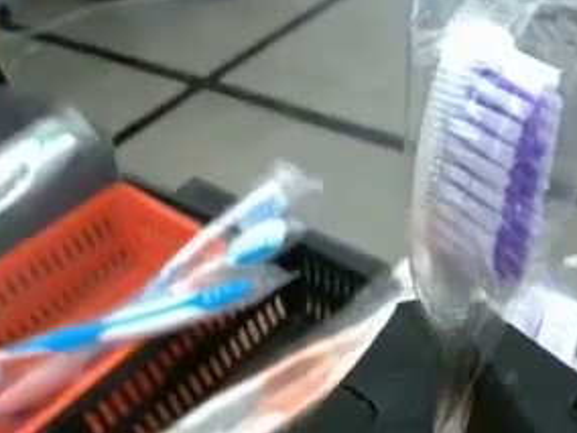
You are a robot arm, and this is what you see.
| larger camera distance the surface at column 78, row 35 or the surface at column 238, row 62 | The surface at column 78, row 35. |
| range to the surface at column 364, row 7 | 9 feet. |
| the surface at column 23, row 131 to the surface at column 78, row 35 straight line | 9 feet. |
